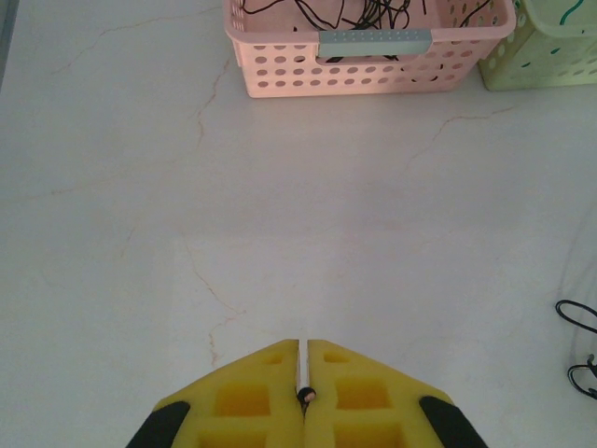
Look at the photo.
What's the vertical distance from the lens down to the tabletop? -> around 11.3 inches
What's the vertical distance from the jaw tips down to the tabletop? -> around 7.3 inches
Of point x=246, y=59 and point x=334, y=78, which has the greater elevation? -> point x=246, y=59
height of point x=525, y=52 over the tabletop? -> around 2.3 inches
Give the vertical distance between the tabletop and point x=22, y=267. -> around 0.0 inches
